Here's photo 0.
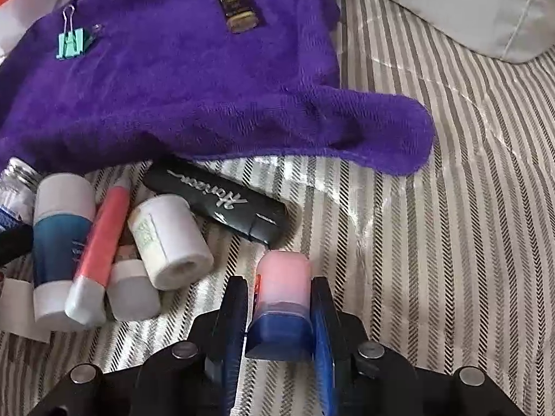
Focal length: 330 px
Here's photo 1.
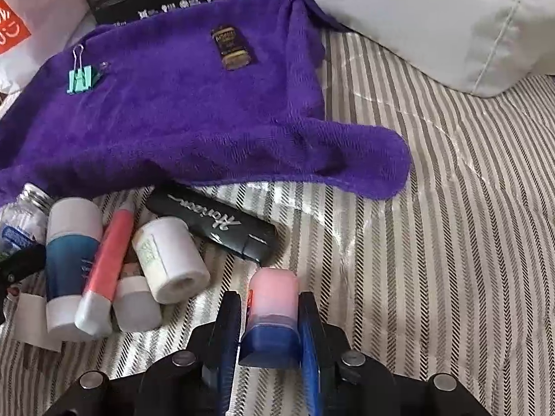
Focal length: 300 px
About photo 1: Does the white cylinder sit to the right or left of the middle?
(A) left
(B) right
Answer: A
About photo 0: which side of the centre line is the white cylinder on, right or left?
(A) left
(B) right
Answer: A
